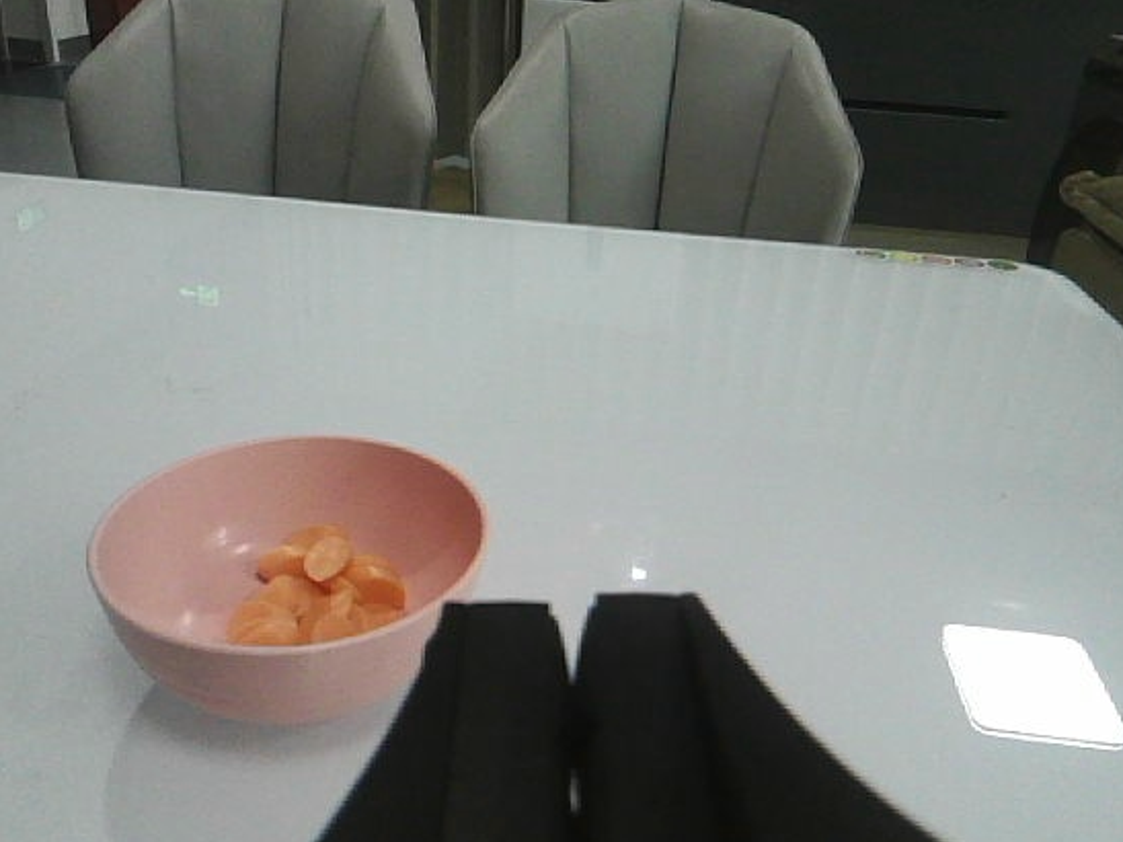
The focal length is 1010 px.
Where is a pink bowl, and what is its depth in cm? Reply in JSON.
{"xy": [177, 545], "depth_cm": 39.0}
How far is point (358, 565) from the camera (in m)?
0.40
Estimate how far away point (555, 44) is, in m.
1.28
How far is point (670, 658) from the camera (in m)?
0.11
